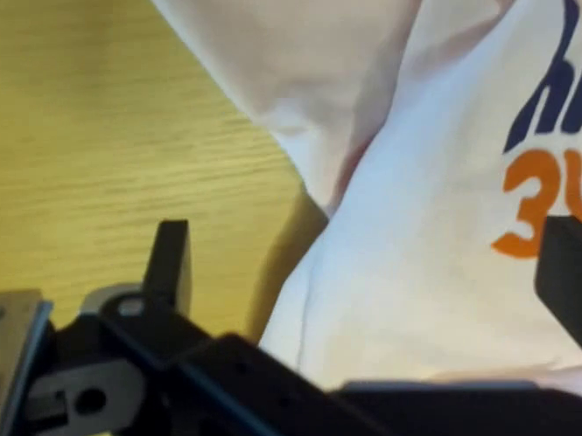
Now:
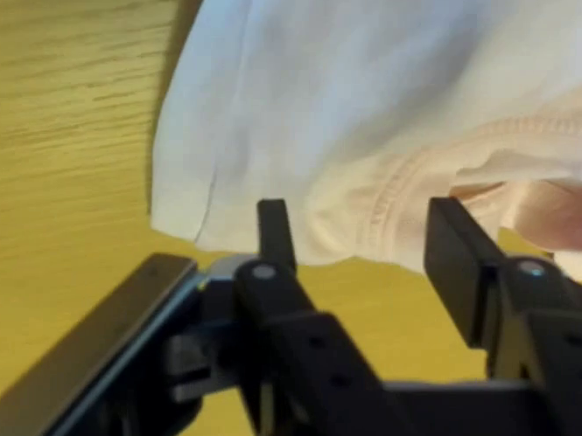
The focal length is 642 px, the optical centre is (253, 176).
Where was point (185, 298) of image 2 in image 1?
on the gripper
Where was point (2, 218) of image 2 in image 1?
hidden
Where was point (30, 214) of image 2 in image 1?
hidden
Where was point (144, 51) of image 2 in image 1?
hidden
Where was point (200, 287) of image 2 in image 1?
on the gripper
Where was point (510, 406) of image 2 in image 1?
on the gripper
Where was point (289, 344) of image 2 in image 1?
on the gripper
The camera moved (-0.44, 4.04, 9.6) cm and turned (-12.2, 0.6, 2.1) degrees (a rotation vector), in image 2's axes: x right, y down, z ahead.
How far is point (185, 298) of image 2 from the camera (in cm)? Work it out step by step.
In image 1: it moves with the camera, so can't triangulate
Depth ≈ 11.9 cm
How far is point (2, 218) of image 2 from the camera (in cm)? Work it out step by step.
In image 1: hidden, so can't triangulate
Depth ≈ 22.8 cm
